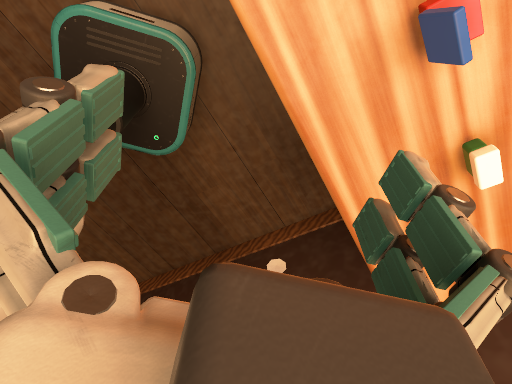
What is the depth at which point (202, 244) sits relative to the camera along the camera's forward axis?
182.3 centimetres

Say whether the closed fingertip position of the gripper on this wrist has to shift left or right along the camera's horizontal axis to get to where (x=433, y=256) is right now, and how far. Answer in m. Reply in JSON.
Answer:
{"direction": "right", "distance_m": 0.061}

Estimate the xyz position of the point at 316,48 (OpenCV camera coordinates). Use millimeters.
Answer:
(77, -182, 408)

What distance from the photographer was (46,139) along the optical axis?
0.276 feet

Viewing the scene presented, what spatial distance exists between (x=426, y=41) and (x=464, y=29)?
47 mm

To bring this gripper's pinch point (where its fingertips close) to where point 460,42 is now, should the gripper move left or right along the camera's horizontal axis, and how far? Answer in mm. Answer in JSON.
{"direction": "right", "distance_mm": 209}

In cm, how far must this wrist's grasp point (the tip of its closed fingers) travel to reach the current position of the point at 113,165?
6.3

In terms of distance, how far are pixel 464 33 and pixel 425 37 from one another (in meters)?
0.046

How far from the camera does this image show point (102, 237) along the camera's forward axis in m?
1.813

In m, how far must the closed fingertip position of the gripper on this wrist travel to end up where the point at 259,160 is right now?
1.346

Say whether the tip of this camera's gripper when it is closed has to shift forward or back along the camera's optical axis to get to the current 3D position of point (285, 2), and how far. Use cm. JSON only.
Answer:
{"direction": "forward", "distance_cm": 23.0}

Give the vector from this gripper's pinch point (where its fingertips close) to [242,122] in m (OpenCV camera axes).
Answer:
(-0.058, -0.283, 1.231)

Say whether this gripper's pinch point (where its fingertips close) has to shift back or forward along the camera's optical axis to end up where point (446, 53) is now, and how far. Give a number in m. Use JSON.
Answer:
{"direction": "forward", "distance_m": 0.202}

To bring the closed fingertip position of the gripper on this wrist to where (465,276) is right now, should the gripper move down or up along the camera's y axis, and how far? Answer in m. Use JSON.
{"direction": "down", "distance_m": 0.042}

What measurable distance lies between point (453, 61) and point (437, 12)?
0.054m

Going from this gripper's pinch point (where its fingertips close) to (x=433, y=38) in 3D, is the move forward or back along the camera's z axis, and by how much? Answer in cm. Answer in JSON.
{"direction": "forward", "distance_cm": 20.5}

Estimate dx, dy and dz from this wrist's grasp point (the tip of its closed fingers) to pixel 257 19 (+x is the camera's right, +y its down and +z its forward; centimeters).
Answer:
(0.2, -19.4, 24.2)

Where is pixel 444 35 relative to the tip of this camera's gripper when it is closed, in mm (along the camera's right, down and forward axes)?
(199, -149, 189)

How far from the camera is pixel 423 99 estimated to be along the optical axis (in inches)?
17.43

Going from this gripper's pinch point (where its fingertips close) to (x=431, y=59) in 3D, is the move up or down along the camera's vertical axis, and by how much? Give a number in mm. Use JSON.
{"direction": "up", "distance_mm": 140}
